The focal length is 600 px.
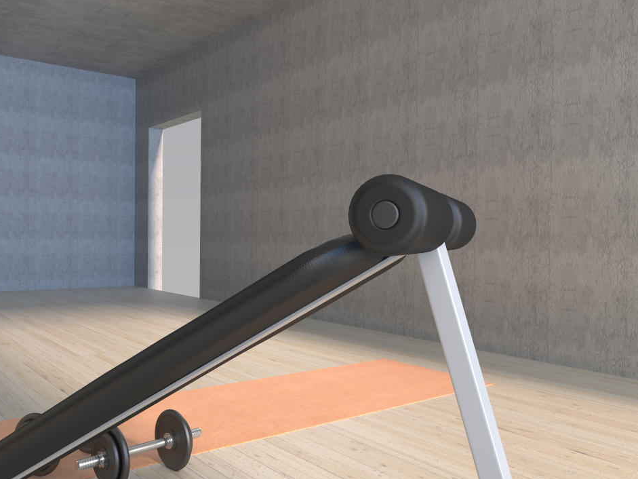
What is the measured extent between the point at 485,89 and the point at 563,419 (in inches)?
83.6

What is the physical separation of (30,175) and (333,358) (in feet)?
17.9

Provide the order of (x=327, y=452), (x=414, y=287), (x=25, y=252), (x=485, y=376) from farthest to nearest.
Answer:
(x=25, y=252)
(x=414, y=287)
(x=485, y=376)
(x=327, y=452)

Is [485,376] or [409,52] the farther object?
[409,52]

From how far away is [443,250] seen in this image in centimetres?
79

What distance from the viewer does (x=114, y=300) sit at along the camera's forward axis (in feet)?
20.3

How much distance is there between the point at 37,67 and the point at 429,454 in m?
7.15

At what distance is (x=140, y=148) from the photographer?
7.94 meters

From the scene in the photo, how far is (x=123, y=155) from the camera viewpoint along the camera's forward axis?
26.1 feet

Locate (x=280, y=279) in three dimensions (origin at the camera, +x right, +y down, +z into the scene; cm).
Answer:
(-4, 5, 68)

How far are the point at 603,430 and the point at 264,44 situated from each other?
4515mm

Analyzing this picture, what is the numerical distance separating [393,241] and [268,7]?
5362mm

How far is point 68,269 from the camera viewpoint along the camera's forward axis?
7.54m

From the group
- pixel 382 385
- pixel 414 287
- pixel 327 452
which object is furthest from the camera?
pixel 414 287

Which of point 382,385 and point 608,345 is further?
point 608,345

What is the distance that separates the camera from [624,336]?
3.01 meters

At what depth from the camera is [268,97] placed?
5.54 meters

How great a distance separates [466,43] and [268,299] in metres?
3.51

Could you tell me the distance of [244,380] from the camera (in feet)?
9.34

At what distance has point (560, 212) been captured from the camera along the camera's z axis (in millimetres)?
3290

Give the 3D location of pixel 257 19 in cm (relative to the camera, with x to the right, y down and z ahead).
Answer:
(-58, -207, 570)

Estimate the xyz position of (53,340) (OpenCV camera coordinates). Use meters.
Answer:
(-1.70, 0.65, 3.85)

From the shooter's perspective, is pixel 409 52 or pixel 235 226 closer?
pixel 409 52
